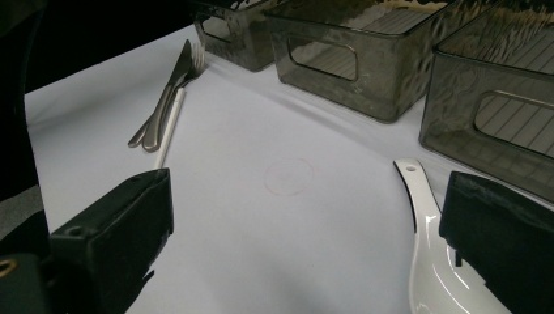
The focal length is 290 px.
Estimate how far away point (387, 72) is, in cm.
21.4
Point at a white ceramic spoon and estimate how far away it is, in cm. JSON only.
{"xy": [448, 291], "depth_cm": 14.4}
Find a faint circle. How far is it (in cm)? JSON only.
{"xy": [289, 174], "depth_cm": 22.6}
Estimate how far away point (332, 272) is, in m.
0.163
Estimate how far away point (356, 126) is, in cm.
25.0
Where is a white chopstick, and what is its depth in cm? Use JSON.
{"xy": [178, 102], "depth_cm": 34.4}
